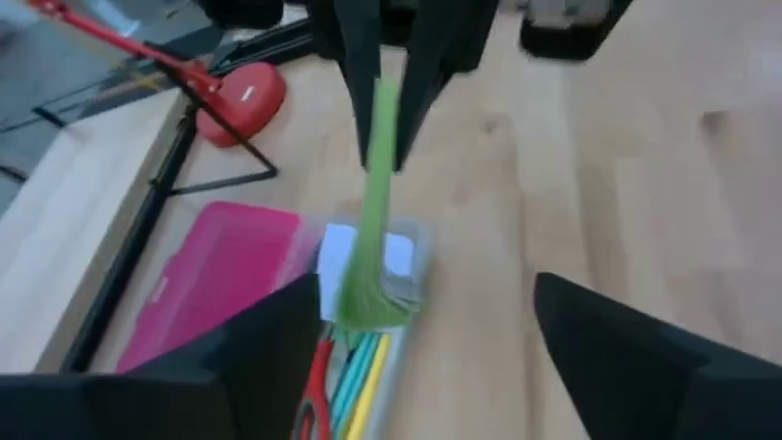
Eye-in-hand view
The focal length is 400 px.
Lining the jaws up with the scissors at (313, 413) requires a translation of 7.2 centimeters to the left and 18.0 centimeters down.
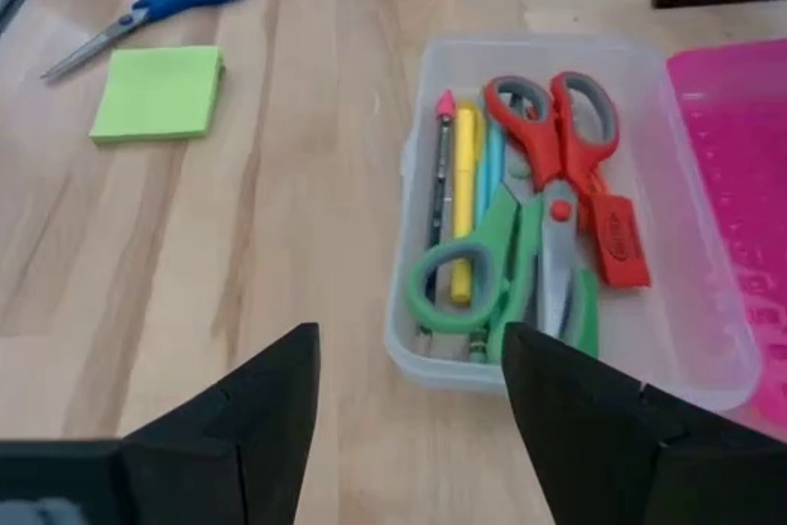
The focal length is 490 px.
Lining the jaws up with the pink tray at (759, 89) requires a translation of 22.4 centimeters to the right and 4.8 centimeters up.
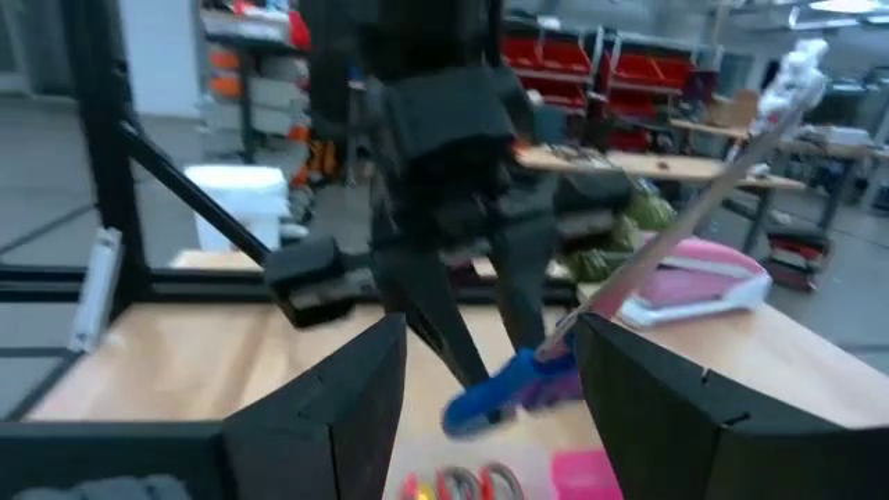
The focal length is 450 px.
Lining the jaws up with the blue-handled scissors at (535, 382) requires a translation of 2.0 centimeters to the right and 4.1 centimeters down.
